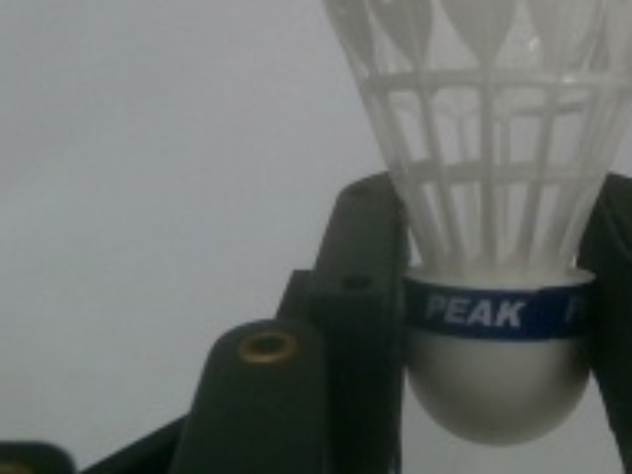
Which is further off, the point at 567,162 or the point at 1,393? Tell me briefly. Farther: the point at 1,393
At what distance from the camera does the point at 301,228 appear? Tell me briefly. Depth: 30.3 cm.
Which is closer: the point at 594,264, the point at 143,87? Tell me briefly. Going with the point at 594,264.
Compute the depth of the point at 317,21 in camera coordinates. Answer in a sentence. The depth is 32.9 cm.
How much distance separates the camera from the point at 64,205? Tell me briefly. Roughly 28.8 cm from the viewpoint.
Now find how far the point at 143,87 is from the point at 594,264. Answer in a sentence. That's roughly 25.0 cm.
